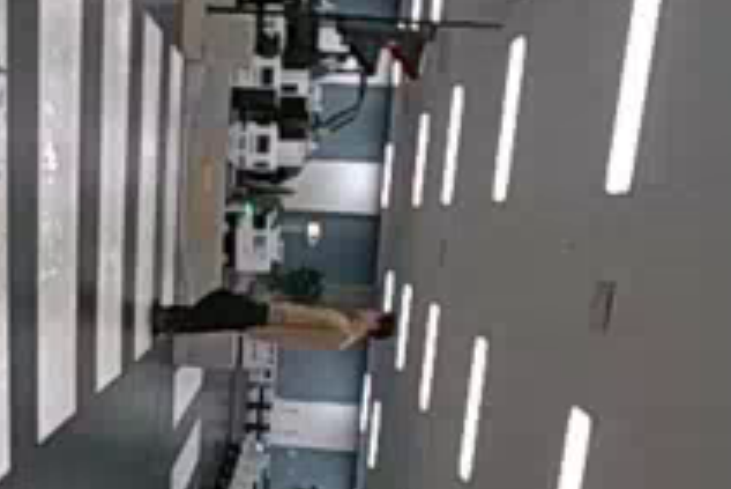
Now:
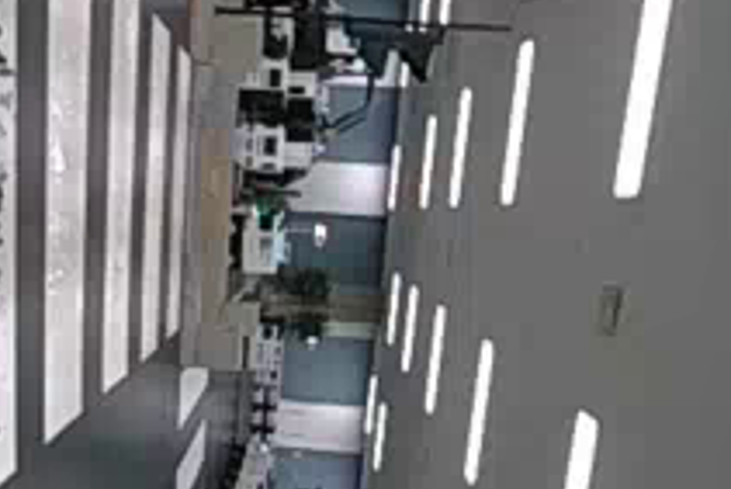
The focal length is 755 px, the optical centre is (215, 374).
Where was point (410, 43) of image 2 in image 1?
[402, 40]
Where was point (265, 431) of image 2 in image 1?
[259, 430]
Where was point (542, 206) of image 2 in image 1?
[534, 202]
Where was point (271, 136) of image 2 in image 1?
[264, 135]
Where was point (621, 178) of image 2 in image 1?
[613, 174]
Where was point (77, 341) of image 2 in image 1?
[71, 340]
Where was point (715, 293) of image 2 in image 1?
[706, 287]
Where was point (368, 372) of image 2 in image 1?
[363, 370]
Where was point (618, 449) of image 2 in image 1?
[612, 445]
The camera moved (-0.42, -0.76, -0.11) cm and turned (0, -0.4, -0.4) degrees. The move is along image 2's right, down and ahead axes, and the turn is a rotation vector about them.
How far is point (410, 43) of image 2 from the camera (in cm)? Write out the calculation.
Match in image 1: (402, 40)
Lens distortion: small
With the camera's turn undone = (402, 40) rotated by (0, 0.4, 0.4) degrees = (410, 41)
Disparity in y = 41 - 43 = -2 px, too small to triangulate
Depth by eye ≈ 588.4 cm
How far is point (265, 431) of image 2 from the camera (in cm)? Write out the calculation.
Match in image 1: (259, 430)
Lens distortion: small
With the camera's turn undone = (259, 430) rotated by (0, 0.4, 0.4) degrees = (264, 430)
Disparity in x = 264 - 265 = -1 px, too small to triangulate
Depth by eye ≈ 1307.2 cm
